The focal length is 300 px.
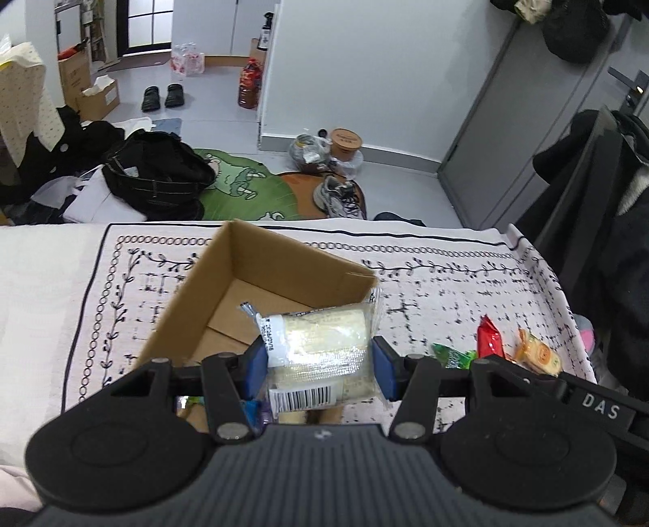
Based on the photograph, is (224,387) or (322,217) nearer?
(224,387)

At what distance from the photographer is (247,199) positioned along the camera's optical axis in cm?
104.7

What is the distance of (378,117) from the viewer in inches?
46.93

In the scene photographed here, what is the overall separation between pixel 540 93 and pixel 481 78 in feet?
1.115

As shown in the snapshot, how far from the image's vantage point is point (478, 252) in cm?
44.5

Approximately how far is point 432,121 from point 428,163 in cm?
24.2

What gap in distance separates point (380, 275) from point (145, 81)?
7.170ft

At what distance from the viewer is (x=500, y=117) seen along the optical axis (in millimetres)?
985

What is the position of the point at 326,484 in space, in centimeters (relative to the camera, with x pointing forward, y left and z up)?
(4.6, -0.1, -4.0)

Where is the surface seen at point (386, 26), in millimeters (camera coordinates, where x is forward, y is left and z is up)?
(839, -243, 921)

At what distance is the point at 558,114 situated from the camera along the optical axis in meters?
0.695

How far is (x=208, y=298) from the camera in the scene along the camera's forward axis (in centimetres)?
29.0

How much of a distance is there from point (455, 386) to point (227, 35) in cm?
242.3

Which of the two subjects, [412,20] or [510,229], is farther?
[412,20]

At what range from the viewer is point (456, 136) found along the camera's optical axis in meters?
1.275

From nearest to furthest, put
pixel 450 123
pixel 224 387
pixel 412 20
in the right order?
pixel 224 387
pixel 412 20
pixel 450 123

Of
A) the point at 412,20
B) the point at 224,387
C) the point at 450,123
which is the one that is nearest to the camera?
the point at 224,387

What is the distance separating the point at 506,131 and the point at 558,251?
81.7cm

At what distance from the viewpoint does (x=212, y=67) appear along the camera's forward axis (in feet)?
5.746

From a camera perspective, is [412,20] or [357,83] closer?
[412,20]

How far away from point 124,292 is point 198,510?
344 millimetres

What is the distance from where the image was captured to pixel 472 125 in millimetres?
1160

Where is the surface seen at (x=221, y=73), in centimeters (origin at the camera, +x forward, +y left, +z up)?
(169.5, 69.9, 137.6)
